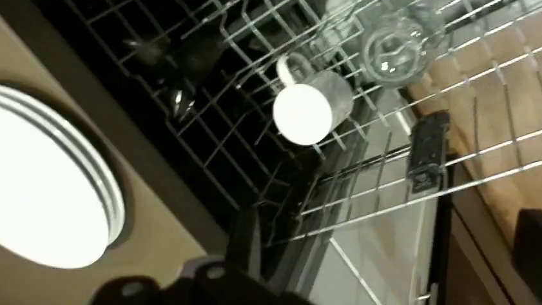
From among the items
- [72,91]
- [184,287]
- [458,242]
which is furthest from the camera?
[458,242]

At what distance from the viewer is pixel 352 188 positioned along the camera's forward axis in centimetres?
69.7

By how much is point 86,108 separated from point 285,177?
1.320 ft

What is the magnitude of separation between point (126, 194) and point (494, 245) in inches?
32.61

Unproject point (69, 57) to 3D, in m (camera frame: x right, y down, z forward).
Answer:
(-0.181, -0.085, 0.447)

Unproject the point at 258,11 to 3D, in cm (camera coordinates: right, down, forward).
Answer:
(-1.6, -18.9, 65.5)

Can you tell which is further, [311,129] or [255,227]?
[311,129]

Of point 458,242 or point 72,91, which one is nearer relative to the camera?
point 72,91

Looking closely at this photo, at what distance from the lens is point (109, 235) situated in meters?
0.46

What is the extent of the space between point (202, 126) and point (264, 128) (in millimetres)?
112

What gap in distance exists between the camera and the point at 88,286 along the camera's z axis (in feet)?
1.98

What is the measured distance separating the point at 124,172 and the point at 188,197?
0.07 metres

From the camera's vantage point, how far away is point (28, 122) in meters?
0.42

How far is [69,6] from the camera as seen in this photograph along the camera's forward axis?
1.905 ft

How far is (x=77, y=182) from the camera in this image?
0.44 metres

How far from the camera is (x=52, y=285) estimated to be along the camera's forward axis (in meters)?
0.64

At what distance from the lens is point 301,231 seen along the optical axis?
69.2cm

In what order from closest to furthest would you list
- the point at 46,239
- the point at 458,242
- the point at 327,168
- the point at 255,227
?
the point at 255,227
the point at 46,239
the point at 327,168
the point at 458,242

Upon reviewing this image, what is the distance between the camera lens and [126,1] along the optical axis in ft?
2.15

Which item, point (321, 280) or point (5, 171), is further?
point (321, 280)

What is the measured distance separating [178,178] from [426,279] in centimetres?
63.3

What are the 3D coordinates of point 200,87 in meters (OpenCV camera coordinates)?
(-0.103, -0.095, 0.710)

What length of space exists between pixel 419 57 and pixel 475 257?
591 mm
